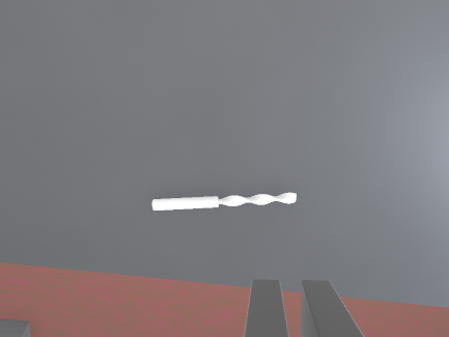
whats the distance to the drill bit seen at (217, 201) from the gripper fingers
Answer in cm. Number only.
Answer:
6.5
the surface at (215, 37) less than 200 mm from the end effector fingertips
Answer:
yep
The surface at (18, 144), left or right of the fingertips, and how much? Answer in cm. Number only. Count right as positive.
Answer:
-11.0
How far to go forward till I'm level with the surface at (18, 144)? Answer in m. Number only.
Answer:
0.033
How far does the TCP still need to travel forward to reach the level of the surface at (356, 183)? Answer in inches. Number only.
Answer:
2.5
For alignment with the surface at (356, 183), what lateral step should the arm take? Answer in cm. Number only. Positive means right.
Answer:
3.9
